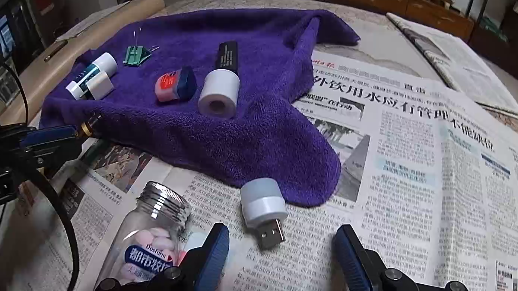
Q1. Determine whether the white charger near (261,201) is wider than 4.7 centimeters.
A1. no

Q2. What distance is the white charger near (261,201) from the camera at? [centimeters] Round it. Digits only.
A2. 11

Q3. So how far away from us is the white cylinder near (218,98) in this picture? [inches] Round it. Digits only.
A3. 6

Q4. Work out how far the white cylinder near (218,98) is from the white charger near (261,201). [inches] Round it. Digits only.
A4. 3

